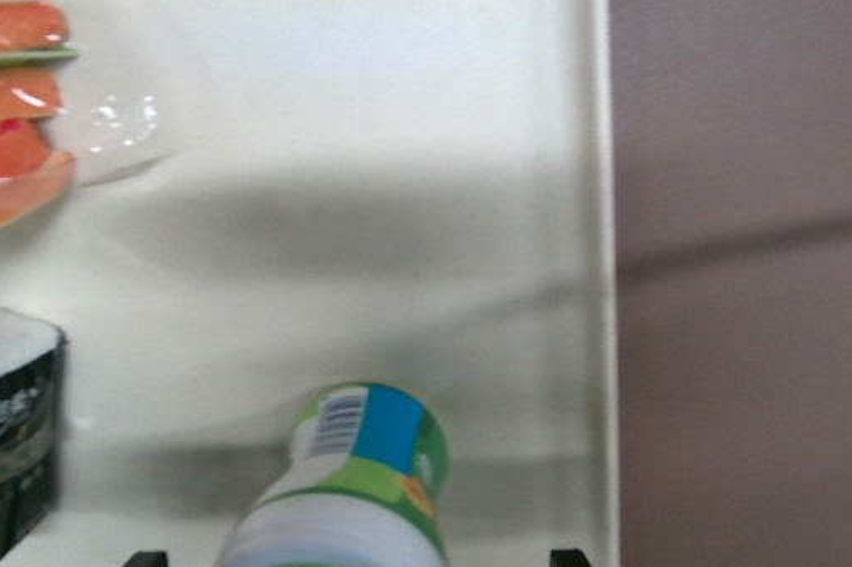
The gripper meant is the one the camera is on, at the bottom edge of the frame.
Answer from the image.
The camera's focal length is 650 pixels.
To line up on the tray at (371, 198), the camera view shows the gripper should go up.
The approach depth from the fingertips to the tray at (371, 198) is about 4.0 centimeters.
